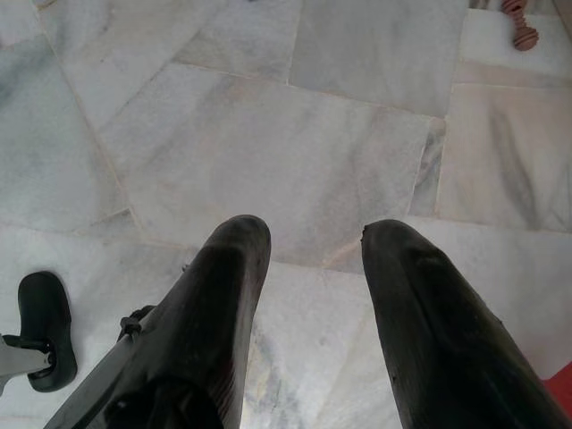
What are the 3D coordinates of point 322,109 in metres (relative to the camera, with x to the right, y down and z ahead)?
(0.069, -0.196, 0.686)

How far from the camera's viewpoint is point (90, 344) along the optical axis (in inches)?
24.86

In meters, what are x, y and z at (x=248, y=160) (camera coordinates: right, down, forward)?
(-0.068, -0.096, 0.668)

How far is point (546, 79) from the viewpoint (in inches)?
29.40

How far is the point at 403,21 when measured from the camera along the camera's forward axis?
2.333 feet

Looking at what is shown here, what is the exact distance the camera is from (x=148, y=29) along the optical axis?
657 millimetres

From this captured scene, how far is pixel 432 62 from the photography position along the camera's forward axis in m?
0.714

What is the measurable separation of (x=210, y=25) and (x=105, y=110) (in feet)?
0.812

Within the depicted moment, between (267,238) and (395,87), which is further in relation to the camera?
(395,87)

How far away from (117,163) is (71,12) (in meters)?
0.281

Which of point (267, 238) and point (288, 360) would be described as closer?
point (267, 238)

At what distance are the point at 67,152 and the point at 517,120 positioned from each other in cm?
86.4

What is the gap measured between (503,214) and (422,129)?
23.6 centimetres

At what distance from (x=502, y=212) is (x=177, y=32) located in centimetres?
71.4

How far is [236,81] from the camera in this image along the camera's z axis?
0.671 m

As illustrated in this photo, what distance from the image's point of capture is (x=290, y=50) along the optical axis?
2.242 ft

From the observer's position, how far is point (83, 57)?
0.644m

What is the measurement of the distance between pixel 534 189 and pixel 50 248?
0.923m

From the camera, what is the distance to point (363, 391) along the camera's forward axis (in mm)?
674

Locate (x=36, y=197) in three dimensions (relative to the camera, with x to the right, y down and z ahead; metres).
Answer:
(-0.434, -0.028, 0.628)
